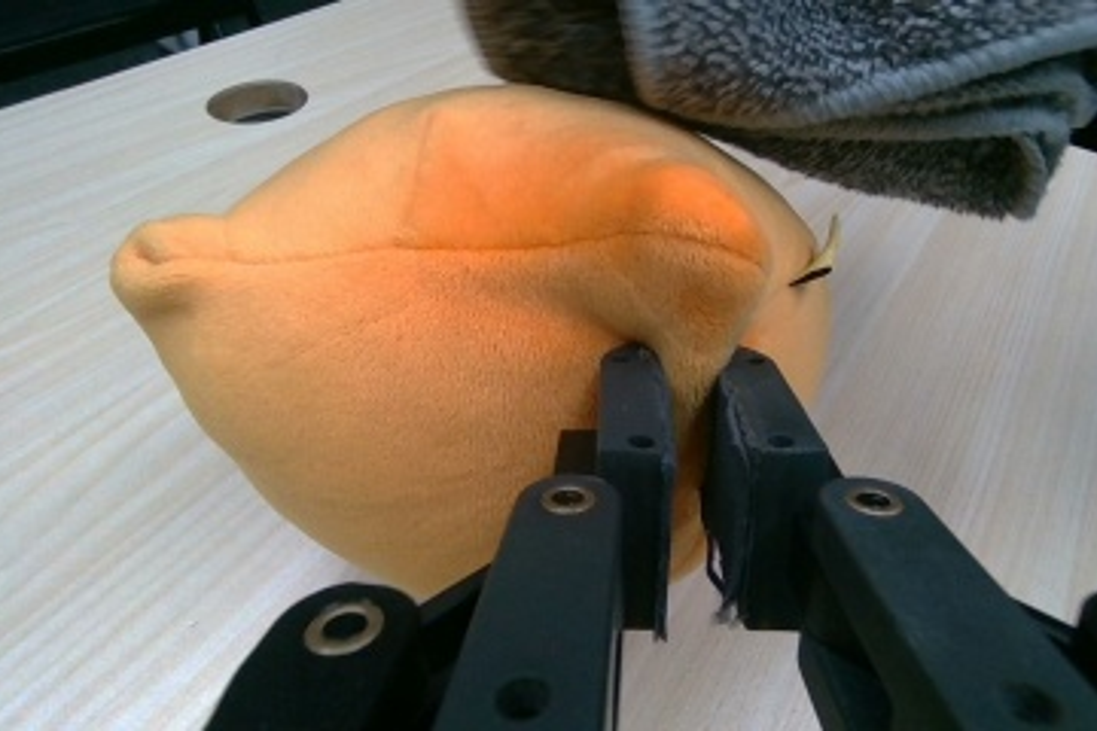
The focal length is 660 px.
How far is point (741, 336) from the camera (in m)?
0.107
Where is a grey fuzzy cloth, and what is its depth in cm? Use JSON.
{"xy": [918, 98], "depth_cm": 13.2}
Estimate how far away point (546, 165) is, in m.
0.102
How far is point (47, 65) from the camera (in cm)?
95.0
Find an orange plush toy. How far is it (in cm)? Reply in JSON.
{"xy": [513, 229], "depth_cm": 10.1}
